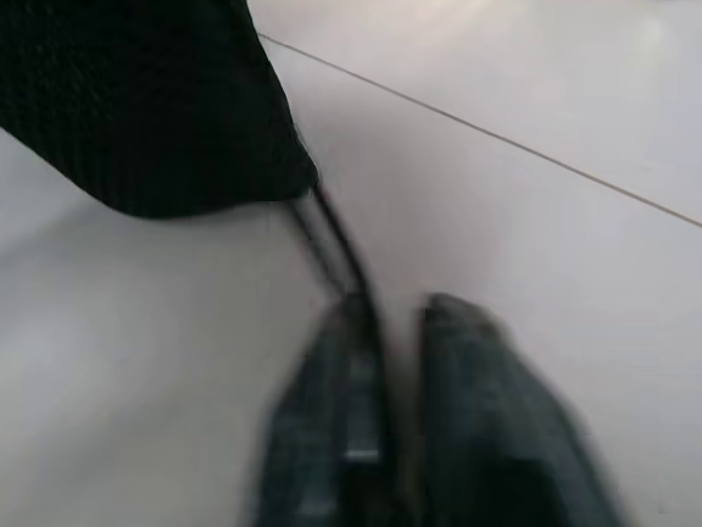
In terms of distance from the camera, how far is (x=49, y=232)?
0.391ft

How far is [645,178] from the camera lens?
0.129 m

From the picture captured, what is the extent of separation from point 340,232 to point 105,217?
61 mm

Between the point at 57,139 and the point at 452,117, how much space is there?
0.348ft

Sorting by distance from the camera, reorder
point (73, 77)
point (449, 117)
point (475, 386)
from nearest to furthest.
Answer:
point (475, 386) → point (73, 77) → point (449, 117)

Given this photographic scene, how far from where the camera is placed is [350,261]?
100 millimetres

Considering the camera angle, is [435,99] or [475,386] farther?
[435,99]

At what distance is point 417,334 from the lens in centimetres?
8.6

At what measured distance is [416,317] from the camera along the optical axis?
0.292 ft

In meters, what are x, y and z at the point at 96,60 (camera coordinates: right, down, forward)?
(-0.049, -0.039, 0.091)

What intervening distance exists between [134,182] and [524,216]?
0.094 meters

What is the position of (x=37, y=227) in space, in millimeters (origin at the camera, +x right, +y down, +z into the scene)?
(-80, -9, 120)

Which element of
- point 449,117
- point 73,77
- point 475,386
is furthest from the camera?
point 449,117

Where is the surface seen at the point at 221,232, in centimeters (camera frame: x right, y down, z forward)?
(-3.1, -0.7, 11.3)

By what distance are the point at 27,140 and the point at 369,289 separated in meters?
0.084

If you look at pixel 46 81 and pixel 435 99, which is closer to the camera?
pixel 46 81

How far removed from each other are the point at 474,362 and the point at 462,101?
10.6 centimetres

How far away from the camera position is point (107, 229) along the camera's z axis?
11.8 cm

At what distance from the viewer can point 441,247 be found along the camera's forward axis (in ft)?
0.360

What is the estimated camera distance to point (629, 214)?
121 millimetres

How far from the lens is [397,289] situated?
94 millimetres

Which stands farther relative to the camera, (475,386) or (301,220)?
(301,220)

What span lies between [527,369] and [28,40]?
107 millimetres
